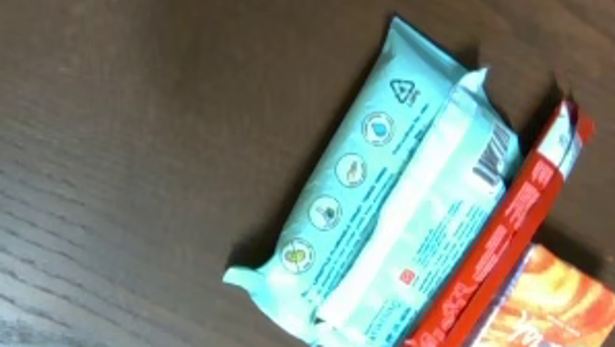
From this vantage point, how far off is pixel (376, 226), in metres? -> 0.258
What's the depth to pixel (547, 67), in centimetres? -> 29.6
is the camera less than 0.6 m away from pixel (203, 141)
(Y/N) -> Y
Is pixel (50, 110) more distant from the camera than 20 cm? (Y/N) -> Y
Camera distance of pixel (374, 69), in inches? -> 10.4
